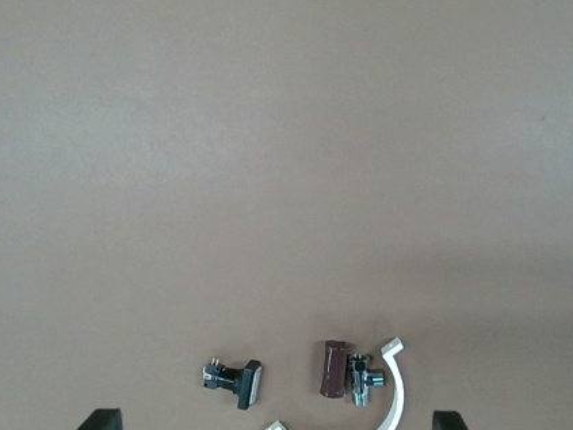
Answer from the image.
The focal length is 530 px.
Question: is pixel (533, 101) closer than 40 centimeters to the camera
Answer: No

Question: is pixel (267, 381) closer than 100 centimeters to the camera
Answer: Yes

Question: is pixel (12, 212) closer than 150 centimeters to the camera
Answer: Yes

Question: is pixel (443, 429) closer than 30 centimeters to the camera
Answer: Yes

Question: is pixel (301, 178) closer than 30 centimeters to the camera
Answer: No

